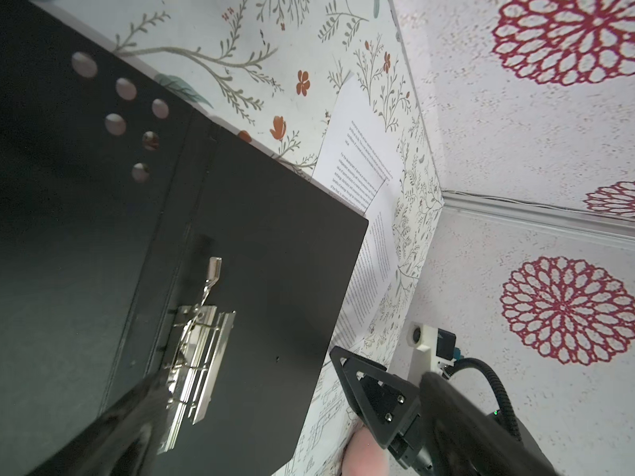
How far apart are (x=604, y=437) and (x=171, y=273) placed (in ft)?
2.60

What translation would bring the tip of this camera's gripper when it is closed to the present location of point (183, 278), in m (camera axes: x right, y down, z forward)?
(-0.071, -0.028, 0.059)

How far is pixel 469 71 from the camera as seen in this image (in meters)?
0.38

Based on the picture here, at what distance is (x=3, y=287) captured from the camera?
91mm

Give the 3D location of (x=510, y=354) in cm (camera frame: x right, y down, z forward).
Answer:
(42.1, 24.0, 62.9)

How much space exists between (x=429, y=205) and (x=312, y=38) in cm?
46.7

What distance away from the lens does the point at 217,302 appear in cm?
17.9

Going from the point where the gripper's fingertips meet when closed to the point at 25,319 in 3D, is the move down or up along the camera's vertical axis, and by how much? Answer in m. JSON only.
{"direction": "up", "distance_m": 0.019}

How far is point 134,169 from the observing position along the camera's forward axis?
118 millimetres

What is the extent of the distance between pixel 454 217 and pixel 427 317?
0.26 m

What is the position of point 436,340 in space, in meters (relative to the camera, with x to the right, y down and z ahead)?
(0.142, 0.118, 0.339)

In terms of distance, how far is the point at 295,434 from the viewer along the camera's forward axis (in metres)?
0.34

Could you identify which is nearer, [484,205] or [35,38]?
[35,38]

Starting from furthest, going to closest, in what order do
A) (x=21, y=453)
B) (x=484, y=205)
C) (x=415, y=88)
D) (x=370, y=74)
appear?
(x=484, y=205)
(x=415, y=88)
(x=370, y=74)
(x=21, y=453)

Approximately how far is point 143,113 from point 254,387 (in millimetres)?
221

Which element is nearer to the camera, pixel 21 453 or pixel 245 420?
pixel 21 453

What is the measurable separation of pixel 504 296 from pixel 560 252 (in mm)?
140

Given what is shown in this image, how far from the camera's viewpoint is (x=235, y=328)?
20.0cm

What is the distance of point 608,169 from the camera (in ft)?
1.54

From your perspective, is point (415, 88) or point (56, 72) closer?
point (56, 72)

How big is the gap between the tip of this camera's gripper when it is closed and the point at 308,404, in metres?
0.29

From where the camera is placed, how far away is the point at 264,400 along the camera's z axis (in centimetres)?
25.8

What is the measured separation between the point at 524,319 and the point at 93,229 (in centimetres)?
78.1

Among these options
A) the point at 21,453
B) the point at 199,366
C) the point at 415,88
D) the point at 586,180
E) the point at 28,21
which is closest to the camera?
the point at 28,21

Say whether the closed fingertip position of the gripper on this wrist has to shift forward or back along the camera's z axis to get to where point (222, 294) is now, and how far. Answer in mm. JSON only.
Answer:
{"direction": "forward", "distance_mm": 87}

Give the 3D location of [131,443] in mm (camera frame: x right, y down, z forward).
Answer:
(-53, 55, 71)

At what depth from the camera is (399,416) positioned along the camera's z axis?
0.910 ft
